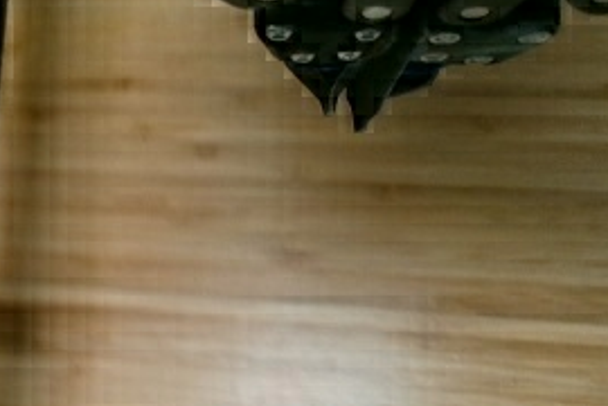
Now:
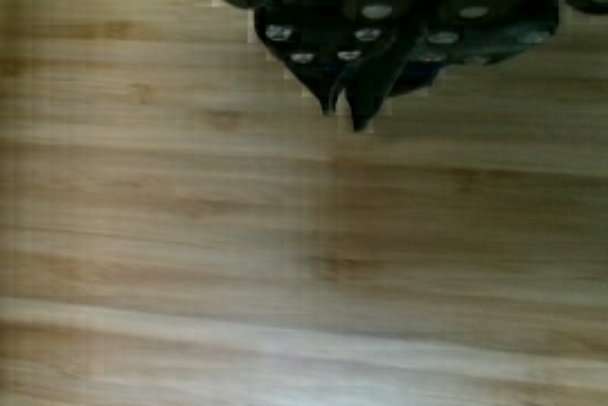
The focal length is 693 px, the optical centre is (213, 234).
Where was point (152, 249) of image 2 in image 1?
[153, 247]
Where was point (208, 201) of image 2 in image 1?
[194, 211]
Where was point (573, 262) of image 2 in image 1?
[453, 247]
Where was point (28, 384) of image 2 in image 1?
[64, 347]
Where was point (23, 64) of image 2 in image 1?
[53, 111]
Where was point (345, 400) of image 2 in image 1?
[296, 351]
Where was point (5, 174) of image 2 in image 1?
[41, 194]
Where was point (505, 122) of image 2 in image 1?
[405, 148]
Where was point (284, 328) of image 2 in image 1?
[252, 301]
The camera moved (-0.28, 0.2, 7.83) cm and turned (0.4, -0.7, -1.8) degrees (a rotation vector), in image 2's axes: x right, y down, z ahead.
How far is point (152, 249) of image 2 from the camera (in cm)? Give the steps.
In image 1: (153, 247)
Lens distortion: small
Corrected for the turn = (153, 247) rotated by (-0.4, 0.7, 1.8) degrees = (161, 250)
Disparity in x = 161 - 152 = 9 px, too small to triangulate
Depth ≈ 21.9 cm
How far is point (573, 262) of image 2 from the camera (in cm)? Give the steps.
In image 1: (453, 247)
Lens distortion: small
Corrected for the turn = (453, 247) rotated by (-0.4, 0.7, 1.8) degrees = (462, 260)
Disparity in x = 462 - 573 = -111 px
Pixels from centre = 462 - 213 = 249 px
Depth = (focal length · move right - pixels from centre · move ahead) / disparity = (693 · (-0.28) - 249 · 7.83) / (-111) = (-194.04 - 1949.67) / (-111) = -2143.71 / (-111) = 19.3 cm
